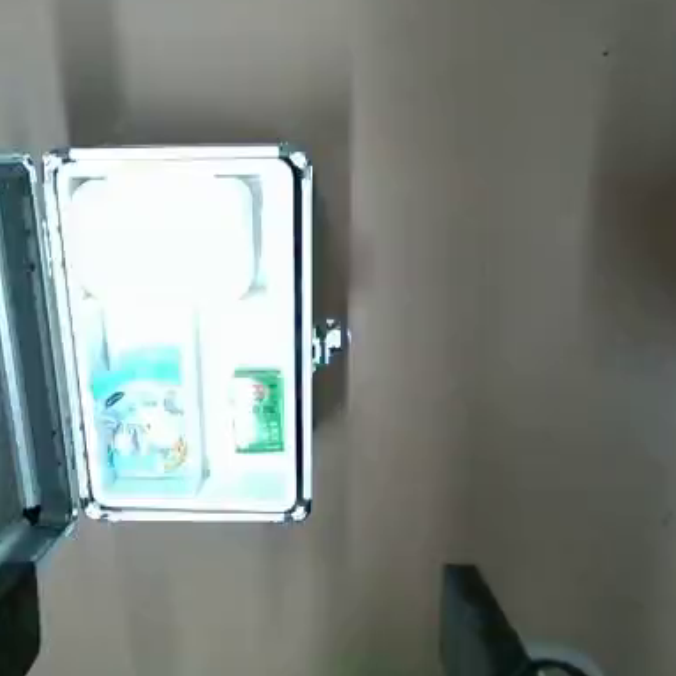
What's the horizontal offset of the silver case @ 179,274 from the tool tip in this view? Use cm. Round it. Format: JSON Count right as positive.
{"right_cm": -6}
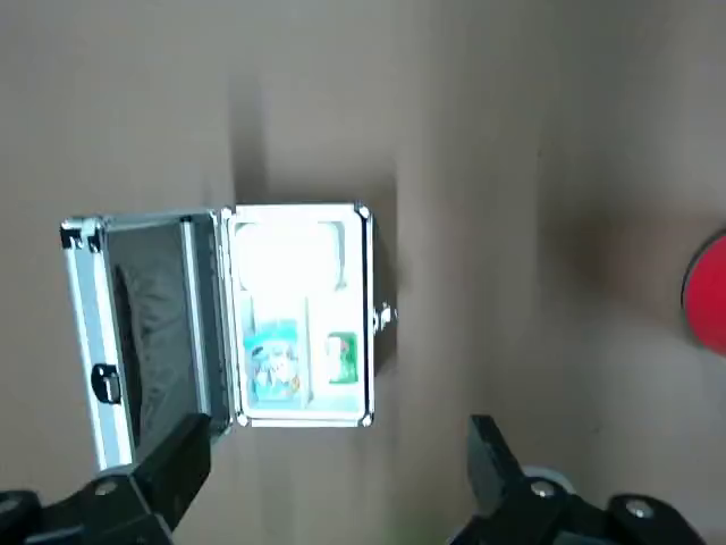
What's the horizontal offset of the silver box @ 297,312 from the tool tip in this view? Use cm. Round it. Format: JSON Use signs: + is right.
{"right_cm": -8}
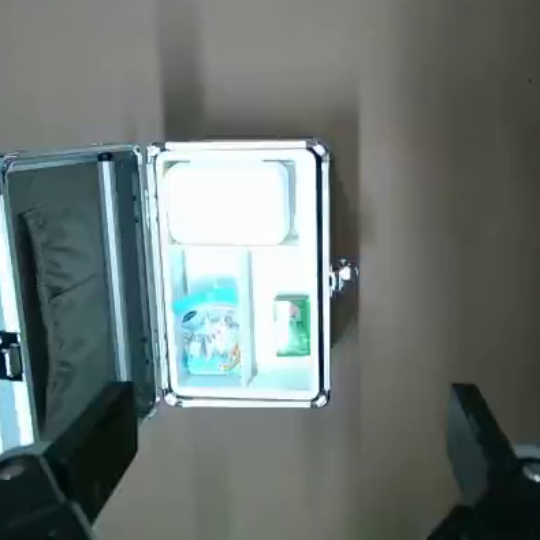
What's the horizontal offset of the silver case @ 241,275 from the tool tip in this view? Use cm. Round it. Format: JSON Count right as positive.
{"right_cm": -8}
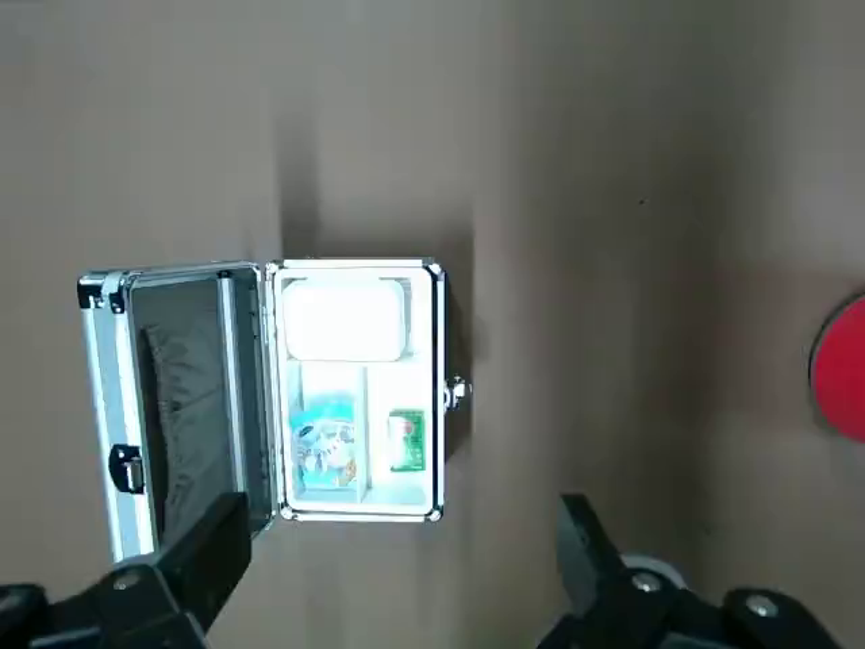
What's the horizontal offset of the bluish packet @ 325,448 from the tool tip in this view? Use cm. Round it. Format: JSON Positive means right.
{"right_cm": -11}
